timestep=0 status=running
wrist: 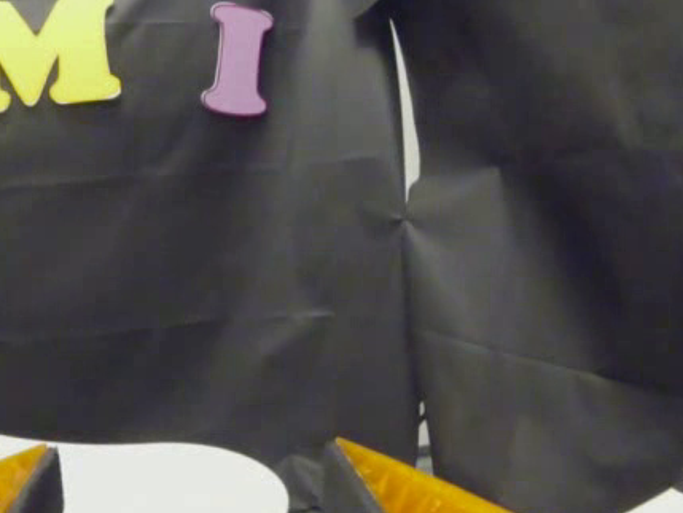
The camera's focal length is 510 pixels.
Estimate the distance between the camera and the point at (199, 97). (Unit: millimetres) 1090 mm, roughly.
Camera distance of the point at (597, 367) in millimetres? Depth: 641 mm.
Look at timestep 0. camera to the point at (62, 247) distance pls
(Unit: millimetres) Roughly 1038 mm from the viewpoint.
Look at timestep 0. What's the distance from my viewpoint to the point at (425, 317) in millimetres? Roughly 1035 mm.
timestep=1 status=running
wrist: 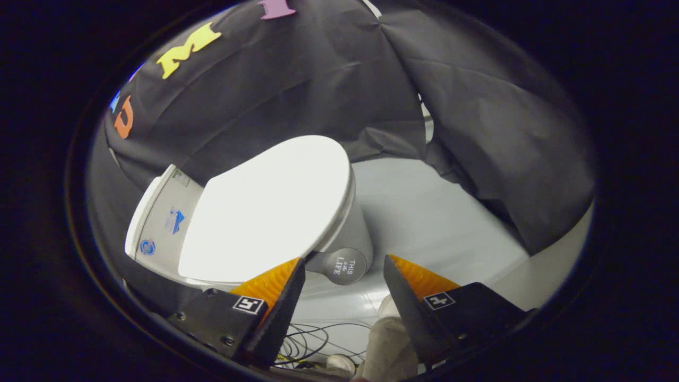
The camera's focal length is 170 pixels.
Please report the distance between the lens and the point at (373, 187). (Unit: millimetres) I'd estimate 653 mm.
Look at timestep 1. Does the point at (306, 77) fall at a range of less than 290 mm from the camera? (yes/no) no
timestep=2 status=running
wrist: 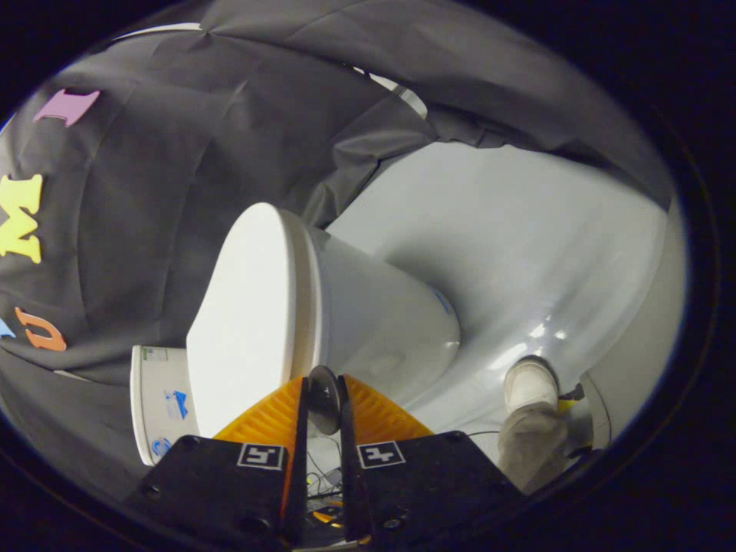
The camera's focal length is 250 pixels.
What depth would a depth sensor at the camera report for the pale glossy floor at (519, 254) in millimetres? Close to 365 mm.
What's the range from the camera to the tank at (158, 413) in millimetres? About 277 mm from the camera.
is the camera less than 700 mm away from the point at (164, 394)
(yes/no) yes
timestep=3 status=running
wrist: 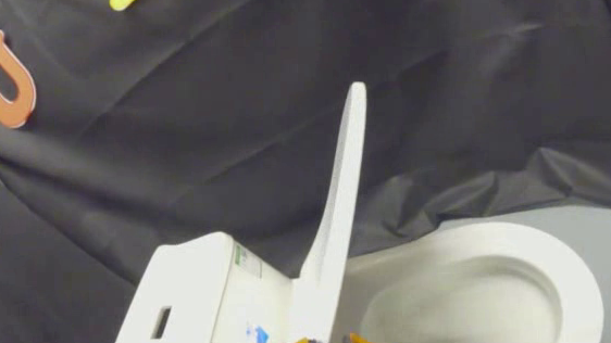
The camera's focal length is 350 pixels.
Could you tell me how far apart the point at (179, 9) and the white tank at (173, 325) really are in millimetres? roughly 799 mm
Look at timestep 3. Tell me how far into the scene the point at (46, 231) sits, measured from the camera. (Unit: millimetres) About 1129 mm.
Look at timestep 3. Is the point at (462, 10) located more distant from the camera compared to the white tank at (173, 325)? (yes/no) yes
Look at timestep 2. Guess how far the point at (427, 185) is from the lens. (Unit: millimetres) 555 mm, roughly.
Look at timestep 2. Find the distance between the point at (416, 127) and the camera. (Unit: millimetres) About 542 mm from the camera.
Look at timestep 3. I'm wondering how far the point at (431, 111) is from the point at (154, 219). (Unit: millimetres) It's about 1075 mm.
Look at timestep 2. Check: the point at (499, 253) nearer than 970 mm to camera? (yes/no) yes
